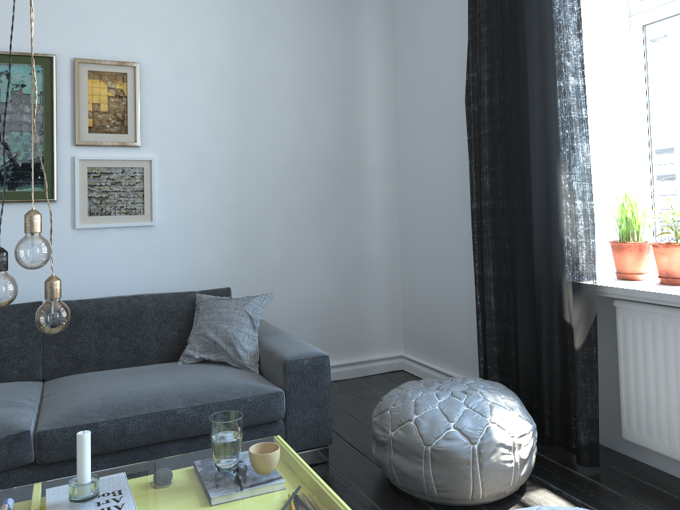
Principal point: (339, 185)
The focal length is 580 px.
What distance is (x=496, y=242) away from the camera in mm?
2986

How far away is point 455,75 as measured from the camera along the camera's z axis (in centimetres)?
354

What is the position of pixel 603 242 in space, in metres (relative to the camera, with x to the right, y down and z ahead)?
(1.29, 0.28, 2.85)

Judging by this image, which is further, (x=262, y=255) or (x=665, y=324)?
(x=262, y=255)

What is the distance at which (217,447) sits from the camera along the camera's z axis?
163 cm

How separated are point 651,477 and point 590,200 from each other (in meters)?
1.15

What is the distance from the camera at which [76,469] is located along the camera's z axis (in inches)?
85.8

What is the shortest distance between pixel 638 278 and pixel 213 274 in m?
2.33

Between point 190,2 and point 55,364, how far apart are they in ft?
7.18

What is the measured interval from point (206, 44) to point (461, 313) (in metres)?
2.27

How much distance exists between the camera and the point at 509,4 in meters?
2.89

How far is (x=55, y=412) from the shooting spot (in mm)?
2279

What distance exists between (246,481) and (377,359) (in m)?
8.07

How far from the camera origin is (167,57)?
3.54 metres

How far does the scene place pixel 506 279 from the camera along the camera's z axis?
9.60 feet

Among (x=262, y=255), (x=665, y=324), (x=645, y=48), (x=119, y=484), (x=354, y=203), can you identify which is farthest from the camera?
(x=119, y=484)

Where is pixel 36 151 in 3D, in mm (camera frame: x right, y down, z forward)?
(-1664, -184, 3211)

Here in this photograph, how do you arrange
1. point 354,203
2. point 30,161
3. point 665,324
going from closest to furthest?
point 665,324 < point 30,161 < point 354,203

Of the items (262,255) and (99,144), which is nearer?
(99,144)

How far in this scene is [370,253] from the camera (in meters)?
4.05

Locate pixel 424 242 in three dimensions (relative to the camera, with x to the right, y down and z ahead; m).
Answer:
(0.56, 0.38, 3.86)

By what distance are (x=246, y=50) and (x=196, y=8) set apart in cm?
39

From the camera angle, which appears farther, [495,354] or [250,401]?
[495,354]
